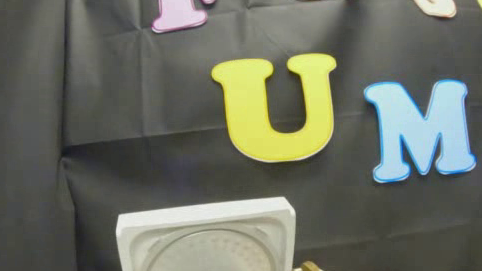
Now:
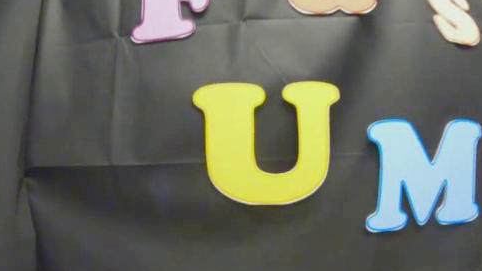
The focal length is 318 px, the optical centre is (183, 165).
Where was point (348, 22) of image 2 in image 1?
[338, 4]
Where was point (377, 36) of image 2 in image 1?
[364, 14]
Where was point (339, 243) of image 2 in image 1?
[351, 194]
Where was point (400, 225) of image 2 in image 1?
[404, 175]
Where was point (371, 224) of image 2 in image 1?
[378, 175]
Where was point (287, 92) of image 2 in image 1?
[291, 64]
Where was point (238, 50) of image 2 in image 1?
[246, 33]
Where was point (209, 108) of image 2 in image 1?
[226, 81]
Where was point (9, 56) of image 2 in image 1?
[42, 49]
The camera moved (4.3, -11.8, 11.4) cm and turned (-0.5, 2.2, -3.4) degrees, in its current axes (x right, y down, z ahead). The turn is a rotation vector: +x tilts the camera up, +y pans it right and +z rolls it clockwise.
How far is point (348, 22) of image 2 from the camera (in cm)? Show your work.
Match in image 1: (338, 4)
Lens distortion: too large to triangulate
Depth by eye ≈ 72.8 cm
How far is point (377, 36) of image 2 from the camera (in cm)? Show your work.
Match in image 1: (364, 14)
Lens distortion: too large to triangulate
Depth by eye ≈ 70.6 cm
